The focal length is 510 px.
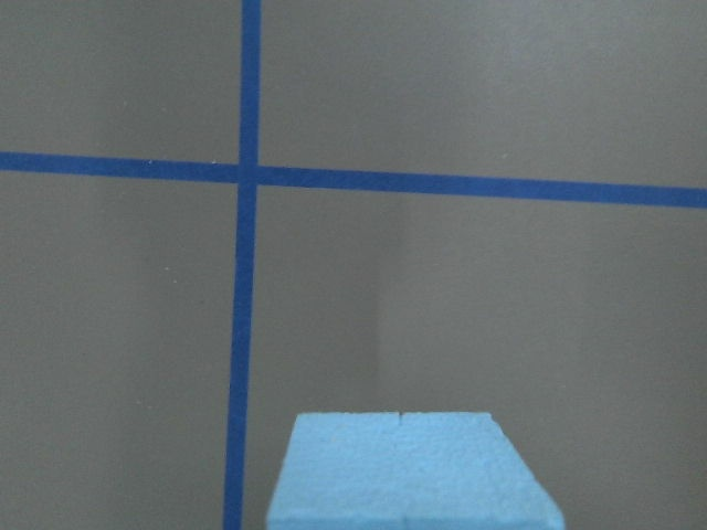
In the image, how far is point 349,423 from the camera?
14.2 centimetres

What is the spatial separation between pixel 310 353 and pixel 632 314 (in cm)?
16.4

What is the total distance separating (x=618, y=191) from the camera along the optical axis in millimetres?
254

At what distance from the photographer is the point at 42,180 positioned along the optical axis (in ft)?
0.880

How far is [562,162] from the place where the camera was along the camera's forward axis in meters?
0.255

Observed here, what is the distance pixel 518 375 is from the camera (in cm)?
25.9

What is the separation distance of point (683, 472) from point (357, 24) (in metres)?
0.280

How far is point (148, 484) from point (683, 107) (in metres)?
0.335

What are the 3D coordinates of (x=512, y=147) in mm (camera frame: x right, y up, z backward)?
(79, 58, -256)

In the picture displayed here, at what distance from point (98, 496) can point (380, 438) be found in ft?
0.704

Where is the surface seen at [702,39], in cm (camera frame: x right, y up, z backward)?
(17.2, 11.1, -25.0)

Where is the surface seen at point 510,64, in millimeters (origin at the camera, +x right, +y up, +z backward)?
(79, 99, -255)

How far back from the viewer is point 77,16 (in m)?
0.264

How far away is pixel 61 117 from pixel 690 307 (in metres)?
0.337

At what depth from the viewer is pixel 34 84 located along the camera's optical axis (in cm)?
26.7

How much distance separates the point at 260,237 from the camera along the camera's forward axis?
264 millimetres

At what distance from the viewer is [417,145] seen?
0.258 meters

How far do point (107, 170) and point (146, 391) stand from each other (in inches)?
4.64
